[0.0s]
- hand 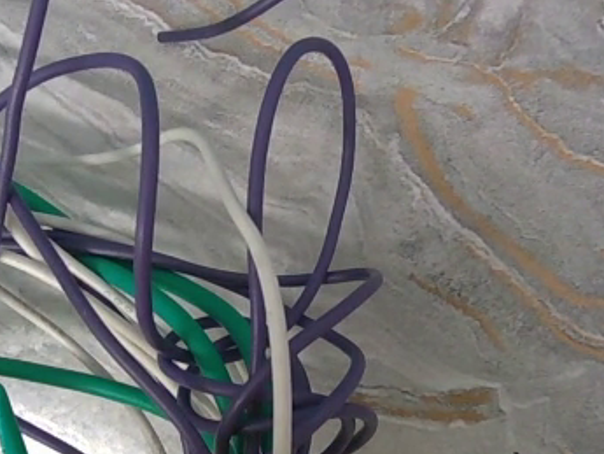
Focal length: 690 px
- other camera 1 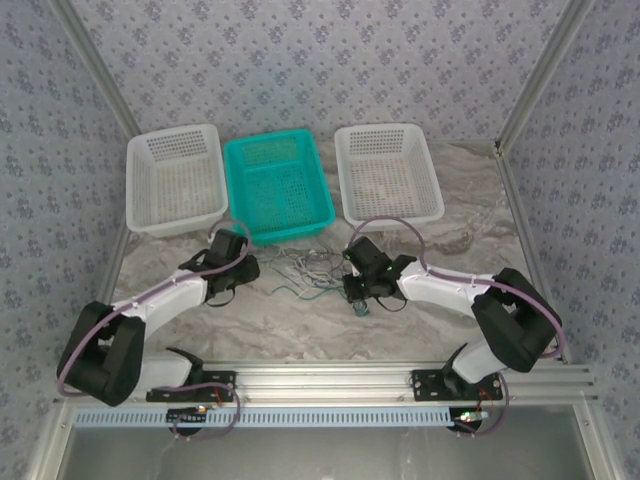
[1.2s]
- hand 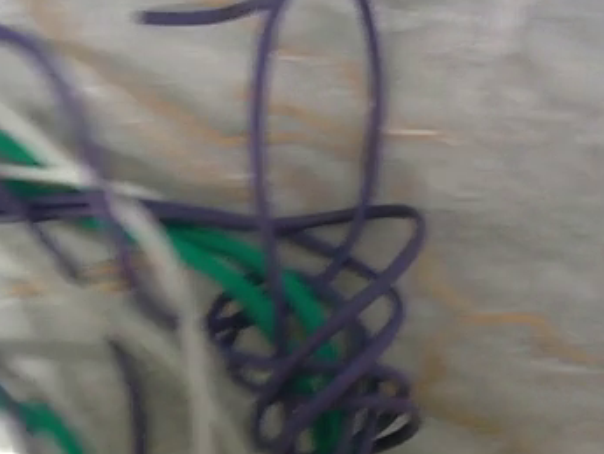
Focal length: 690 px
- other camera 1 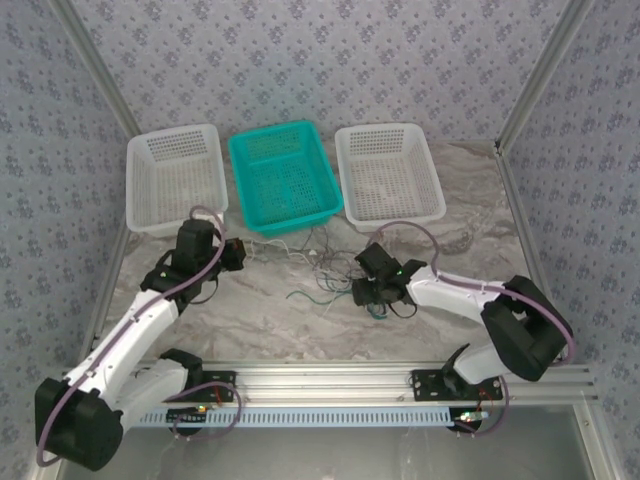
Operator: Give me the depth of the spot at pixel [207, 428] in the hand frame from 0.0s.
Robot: 9.5 centimetres
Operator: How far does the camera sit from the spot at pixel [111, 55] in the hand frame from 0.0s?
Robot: 11.6 centimetres
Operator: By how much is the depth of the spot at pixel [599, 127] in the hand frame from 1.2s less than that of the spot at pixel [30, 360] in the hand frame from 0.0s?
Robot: 2.1 centimetres
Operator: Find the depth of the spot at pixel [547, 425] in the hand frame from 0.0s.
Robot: 10.8 centimetres
